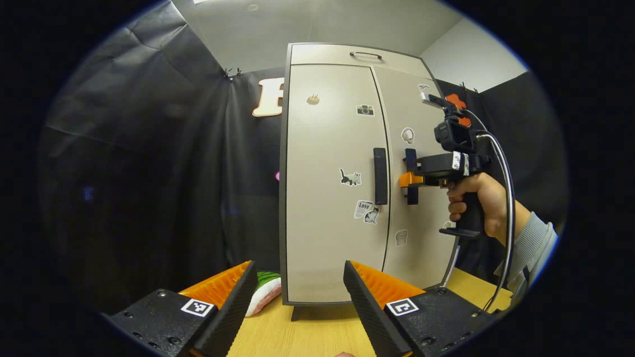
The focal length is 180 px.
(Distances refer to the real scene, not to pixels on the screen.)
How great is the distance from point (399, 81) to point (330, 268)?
63.7cm

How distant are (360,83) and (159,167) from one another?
2.235 feet

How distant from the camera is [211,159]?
0.734m

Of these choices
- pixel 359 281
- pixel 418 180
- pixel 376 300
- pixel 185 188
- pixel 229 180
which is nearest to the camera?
pixel 376 300

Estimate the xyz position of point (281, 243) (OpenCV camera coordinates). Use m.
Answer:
(-0.083, 0.175, 0.392)

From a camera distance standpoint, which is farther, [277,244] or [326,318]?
[277,244]

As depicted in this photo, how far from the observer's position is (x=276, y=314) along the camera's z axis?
40.1cm

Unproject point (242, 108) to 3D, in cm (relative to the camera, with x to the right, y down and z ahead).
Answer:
(-39.3, -43.5, 83.8)

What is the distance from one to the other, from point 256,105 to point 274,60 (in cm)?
43.2

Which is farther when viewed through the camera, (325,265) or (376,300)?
(325,265)

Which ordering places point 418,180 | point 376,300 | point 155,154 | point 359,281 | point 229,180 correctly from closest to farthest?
point 376,300 → point 359,281 → point 418,180 → point 155,154 → point 229,180

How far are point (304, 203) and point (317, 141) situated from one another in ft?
0.546

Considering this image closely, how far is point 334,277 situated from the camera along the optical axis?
15.52 inches

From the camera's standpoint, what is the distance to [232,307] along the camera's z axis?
6.7 cm

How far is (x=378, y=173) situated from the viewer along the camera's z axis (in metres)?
0.376

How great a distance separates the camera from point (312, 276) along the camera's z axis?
0.391m

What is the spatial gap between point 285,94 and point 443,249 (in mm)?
666

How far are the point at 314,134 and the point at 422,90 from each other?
0.404 meters

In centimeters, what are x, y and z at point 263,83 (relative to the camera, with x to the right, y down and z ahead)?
(-28.7, -61.8, 85.1)

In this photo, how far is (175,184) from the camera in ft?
1.605

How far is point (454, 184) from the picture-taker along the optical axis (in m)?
0.245

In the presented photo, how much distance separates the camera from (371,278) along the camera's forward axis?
0.350 ft

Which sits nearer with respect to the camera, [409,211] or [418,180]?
[418,180]
